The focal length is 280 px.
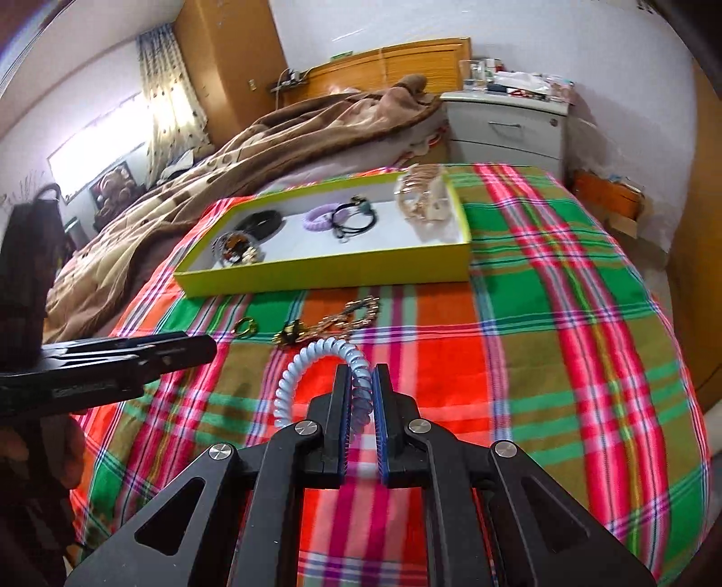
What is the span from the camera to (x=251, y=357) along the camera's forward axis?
0.600ft

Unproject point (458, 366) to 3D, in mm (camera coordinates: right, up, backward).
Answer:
(56, -36, -148)

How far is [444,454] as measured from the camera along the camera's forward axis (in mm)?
60

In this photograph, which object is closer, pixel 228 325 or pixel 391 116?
pixel 228 325

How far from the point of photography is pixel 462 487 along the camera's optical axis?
0.048 meters

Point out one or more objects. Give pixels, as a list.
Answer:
- pale-blue spiral hair tie (316, 361)

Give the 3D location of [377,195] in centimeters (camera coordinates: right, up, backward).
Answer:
(2.0, 12.3, -30.0)

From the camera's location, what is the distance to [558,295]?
0.161 m

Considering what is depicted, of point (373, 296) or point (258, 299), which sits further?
point (258, 299)

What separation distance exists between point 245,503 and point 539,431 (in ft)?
0.440

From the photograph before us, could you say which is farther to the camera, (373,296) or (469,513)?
(373,296)

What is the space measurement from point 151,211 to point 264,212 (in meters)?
0.803

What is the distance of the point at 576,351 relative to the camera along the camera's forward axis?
0.131 m

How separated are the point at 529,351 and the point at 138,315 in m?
0.388

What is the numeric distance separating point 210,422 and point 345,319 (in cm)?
11.7

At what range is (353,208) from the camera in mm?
303

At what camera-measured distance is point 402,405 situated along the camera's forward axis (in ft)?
0.282

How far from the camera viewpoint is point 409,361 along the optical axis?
15.8 centimetres
